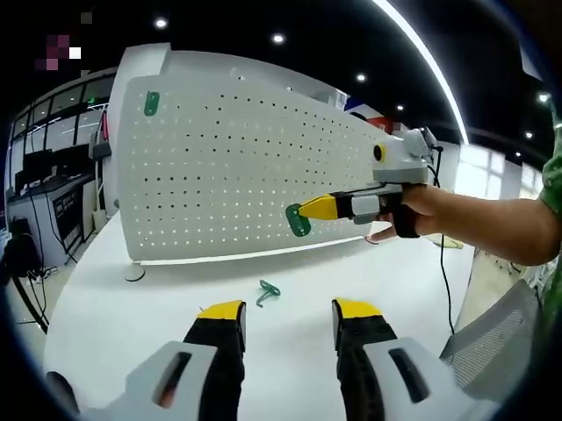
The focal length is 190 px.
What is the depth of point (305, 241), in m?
0.482
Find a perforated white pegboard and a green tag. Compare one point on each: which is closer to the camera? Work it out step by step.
Perforated white pegboard: at (229, 151), depth ≈ 31.8 cm
Green tag: at (299, 224), depth ≈ 23.5 cm
Comparison: 23.5 < 31.8
Closer: green tag
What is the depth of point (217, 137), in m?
0.297
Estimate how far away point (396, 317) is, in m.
0.260
